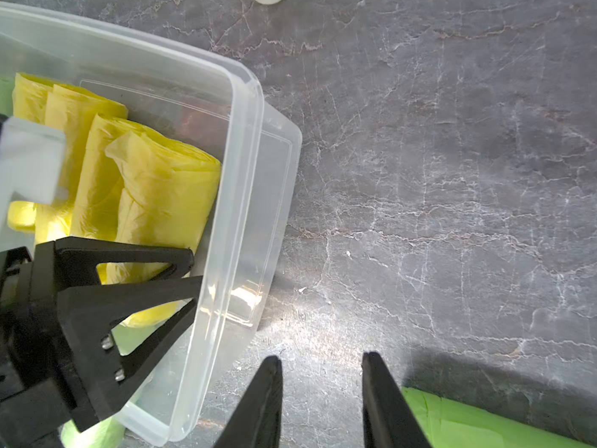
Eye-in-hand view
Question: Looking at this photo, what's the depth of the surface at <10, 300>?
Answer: The depth is 15.5 centimeters.

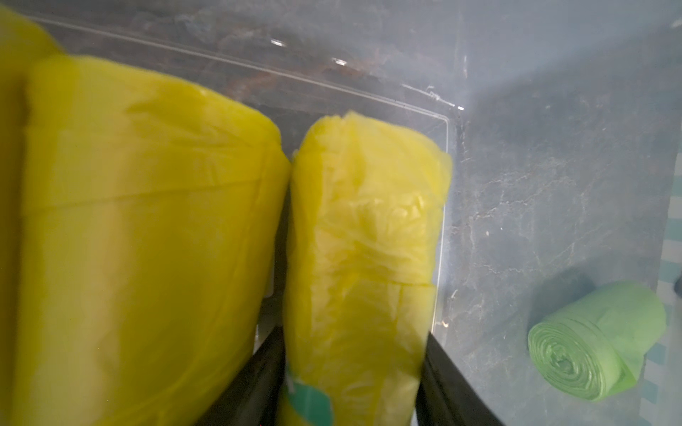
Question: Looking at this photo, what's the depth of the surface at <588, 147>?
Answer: The depth is 21.2 centimeters.

